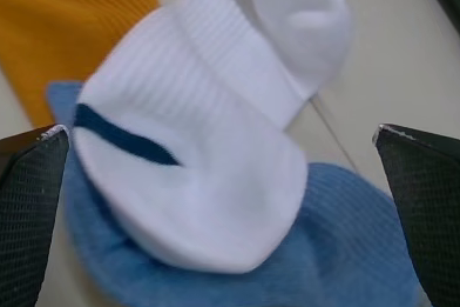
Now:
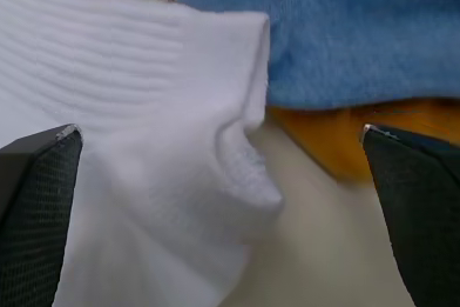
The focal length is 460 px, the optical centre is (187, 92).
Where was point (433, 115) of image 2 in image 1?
out of view
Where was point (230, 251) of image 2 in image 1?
out of view
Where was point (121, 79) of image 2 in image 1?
out of view
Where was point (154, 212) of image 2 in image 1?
out of view
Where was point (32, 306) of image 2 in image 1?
on the gripper
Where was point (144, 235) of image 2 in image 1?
out of view
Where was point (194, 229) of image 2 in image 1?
out of view
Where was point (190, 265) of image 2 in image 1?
out of view
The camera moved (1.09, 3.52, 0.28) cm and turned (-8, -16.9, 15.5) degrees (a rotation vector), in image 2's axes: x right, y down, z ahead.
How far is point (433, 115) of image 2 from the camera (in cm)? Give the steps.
In image 1: out of view, so can't triangulate
Depth by eye ≈ 13.7 cm
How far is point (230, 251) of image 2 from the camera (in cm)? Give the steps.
In image 1: out of view, so can't triangulate
Depth by eye ≈ 11.2 cm
